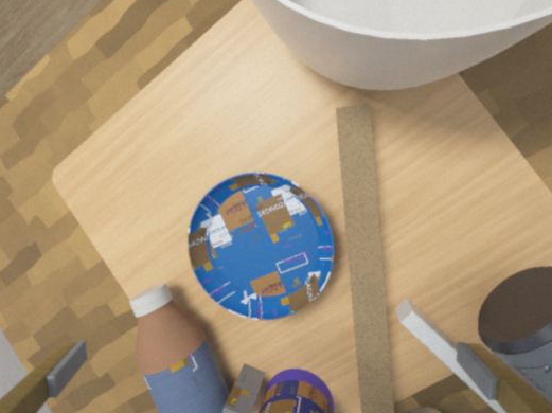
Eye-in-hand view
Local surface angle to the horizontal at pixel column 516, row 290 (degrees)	90
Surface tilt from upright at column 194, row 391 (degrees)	49
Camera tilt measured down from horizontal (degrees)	77
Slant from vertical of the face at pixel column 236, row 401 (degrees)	0
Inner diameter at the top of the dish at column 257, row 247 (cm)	11
